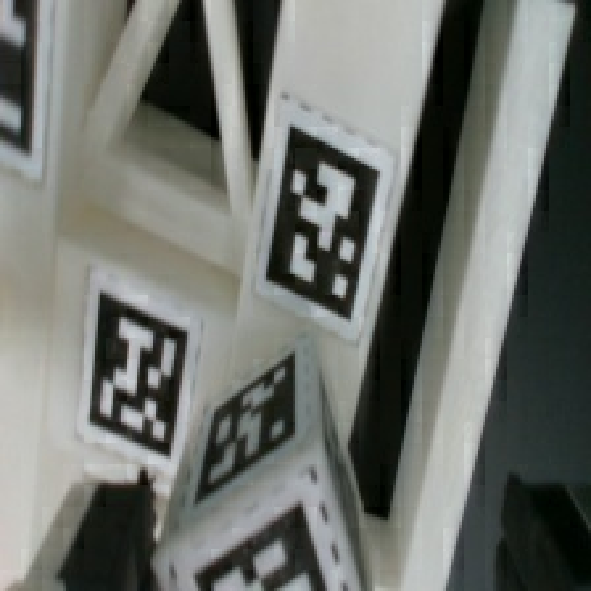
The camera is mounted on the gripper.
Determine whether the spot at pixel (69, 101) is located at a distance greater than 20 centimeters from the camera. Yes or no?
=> no
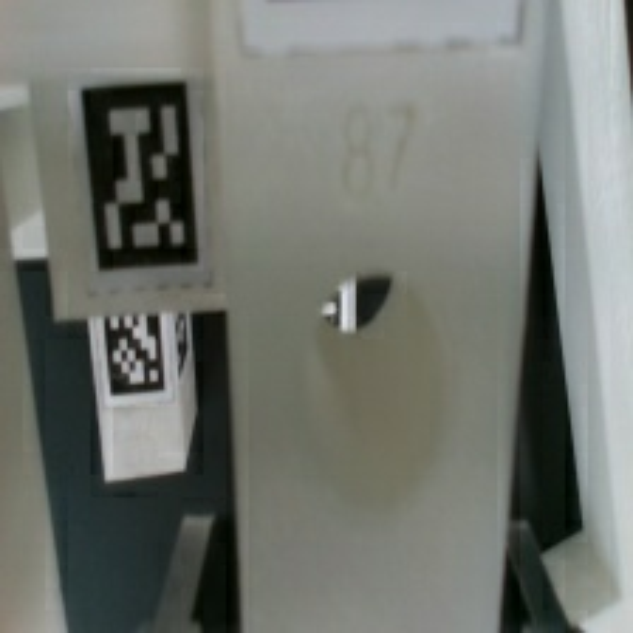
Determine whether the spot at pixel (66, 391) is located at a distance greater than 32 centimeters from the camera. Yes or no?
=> no
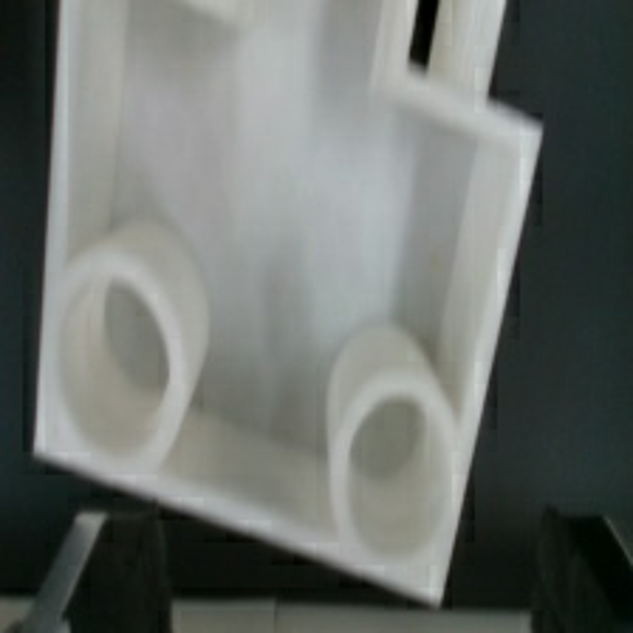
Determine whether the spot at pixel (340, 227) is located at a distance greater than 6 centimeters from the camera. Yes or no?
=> yes
